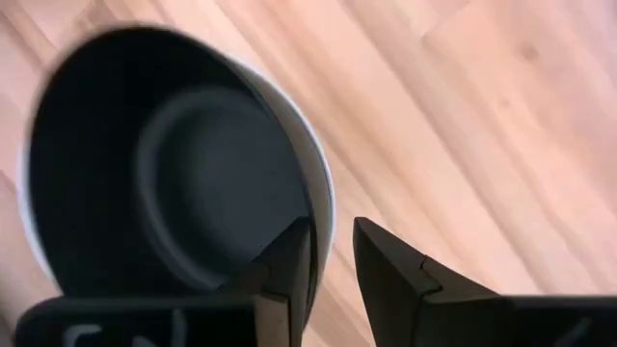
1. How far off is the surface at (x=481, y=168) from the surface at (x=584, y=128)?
Estimated: 2.5 inches.
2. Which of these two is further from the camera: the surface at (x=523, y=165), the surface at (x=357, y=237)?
That's the surface at (x=523, y=165).
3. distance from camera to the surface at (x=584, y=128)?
7.3 inches or so.
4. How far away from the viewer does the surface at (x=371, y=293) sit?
I'd estimate 3.5 inches.
